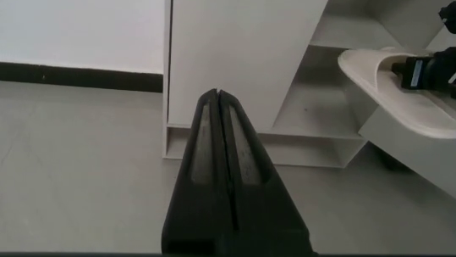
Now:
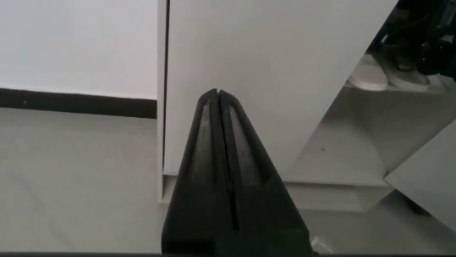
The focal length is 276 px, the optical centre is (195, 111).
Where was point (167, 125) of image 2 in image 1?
[174, 75]
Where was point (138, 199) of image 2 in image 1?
[146, 156]
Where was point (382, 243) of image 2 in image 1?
[358, 192]
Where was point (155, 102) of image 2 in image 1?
[161, 76]
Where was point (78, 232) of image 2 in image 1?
[95, 181]
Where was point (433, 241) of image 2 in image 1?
[401, 190]
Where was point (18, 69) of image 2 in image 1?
[39, 46]
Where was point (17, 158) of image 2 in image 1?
[38, 123]
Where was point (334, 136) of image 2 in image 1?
[314, 99]
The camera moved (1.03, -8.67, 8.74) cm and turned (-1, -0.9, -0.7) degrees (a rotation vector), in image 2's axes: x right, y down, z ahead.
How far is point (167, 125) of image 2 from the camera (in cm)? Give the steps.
In image 1: (174, 75)
Lens distortion: small
With the camera's turn undone = (174, 75) rotated by (1, 0.9, 0.7) degrees = (179, 70)
Shift in y = 70 - 125 = -55 px
Pixels from centre = 70 - 111 = -41 px
Depth = (focal length × move down - pixels from centre × move ahead) / shift = (276 × (-8.67) - (-41) × 8.74) / (-55) = (-2392.92 - (-358.34)) / (-55) = -2034.58 / (-55) = 37.0 cm
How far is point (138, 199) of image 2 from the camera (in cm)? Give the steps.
In image 1: (146, 156)
Lens distortion: small
With the camera's turn undone = (146, 156) rotated by (1, 0.9, 0.7) degrees = (150, 150)
Shift in y = 150 - 199 = -49 px
Pixels from centre = 150 - 111 = 39 px
Depth = (focal length × move down - pixels from centre × move ahead) / shift = (276 × (-8.67) - 39 × 8.74) / (-49) = (-2392.92 - 340.86) / (-49) = -2733.78 / (-49) = 55.8 cm
